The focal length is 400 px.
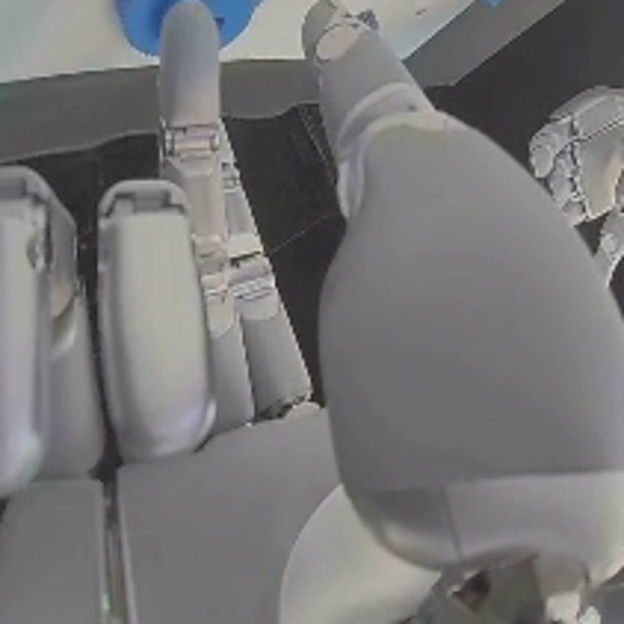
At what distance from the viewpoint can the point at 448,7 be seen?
28.7cm

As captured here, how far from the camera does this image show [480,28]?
16.16 inches

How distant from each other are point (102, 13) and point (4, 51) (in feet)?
0.123

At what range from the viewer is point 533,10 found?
47.0 cm

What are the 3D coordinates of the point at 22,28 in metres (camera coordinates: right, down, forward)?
(-0.098, -0.068, 0.096)

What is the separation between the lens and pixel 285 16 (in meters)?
0.182

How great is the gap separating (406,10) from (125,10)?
22.4cm

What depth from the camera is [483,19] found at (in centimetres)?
37.7

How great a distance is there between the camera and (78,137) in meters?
0.189

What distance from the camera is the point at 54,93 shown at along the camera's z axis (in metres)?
0.141

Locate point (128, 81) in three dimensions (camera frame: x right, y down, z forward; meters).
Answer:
(-0.091, -0.085, 0.167)

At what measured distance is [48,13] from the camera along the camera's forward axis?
0.321 feet

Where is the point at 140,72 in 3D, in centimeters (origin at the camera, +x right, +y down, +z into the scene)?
(-8.4, -8.8, 16.5)

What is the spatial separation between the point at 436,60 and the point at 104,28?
434 mm

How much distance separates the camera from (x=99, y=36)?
12.4 centimetres
